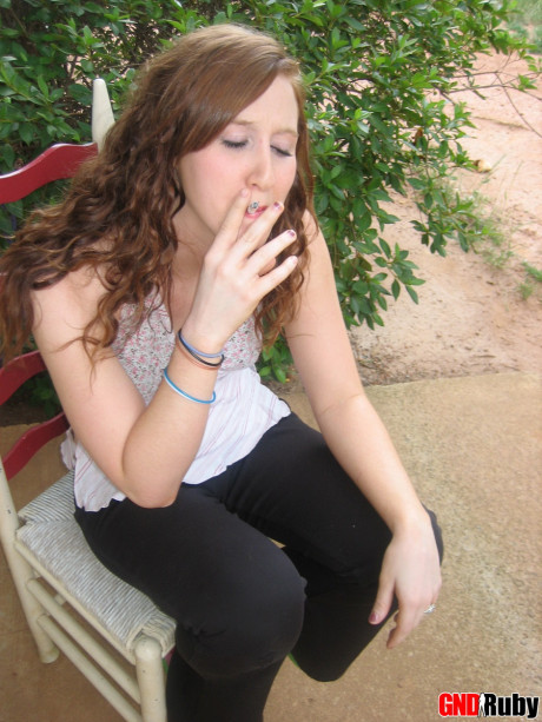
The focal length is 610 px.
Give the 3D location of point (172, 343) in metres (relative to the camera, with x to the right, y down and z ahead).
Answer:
(-0.22, -0.04, 1.34)

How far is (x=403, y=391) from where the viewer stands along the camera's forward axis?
104 inches

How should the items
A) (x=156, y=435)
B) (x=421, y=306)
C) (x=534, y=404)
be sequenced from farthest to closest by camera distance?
(x=421, y=306)
(x=534, y=404)
(x=156, y=435)

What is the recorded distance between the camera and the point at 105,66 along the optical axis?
5.93 ft

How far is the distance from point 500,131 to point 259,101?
430cm

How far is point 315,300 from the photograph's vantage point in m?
1.46

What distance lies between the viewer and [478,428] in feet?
8.11

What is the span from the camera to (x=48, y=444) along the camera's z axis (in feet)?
7.61

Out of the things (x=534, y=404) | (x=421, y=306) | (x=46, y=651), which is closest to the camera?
(x=46, y=651)

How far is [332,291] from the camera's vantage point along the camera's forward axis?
1.49 m

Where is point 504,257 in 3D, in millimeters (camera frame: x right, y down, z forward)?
(1372, -608, 3557)

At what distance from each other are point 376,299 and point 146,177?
1224 millimetres

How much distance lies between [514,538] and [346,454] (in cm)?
103

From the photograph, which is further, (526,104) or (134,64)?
(526,104)

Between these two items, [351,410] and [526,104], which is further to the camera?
[526,104]

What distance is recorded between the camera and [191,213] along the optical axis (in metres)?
1.29

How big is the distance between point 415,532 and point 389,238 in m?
2.60

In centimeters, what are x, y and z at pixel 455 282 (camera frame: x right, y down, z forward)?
(104, -45, 342)

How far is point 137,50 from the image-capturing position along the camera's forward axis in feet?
6.61

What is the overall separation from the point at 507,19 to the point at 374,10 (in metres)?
0.47

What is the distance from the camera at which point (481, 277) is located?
3469mm

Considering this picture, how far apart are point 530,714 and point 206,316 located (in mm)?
1420

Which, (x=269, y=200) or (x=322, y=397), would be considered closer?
(x=269, y=200)
